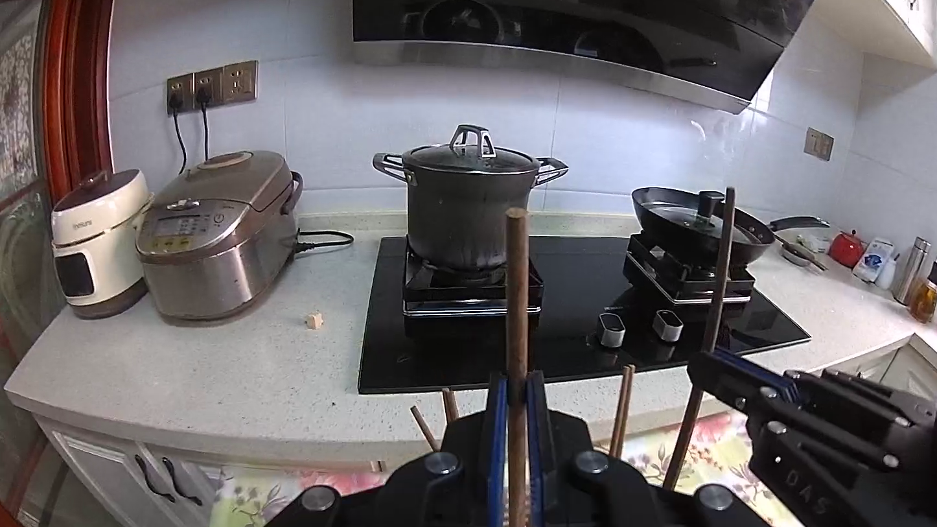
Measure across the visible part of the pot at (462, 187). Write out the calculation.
Physical size: about 20.7 cm
Opposite edges: (411, 249), (489, 136)
Size in the image = sqrt((489 - 411)^2 + (249 - 136)^2) = 137 px
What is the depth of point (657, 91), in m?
0.78
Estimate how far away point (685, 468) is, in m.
0.49
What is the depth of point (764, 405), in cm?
13.2
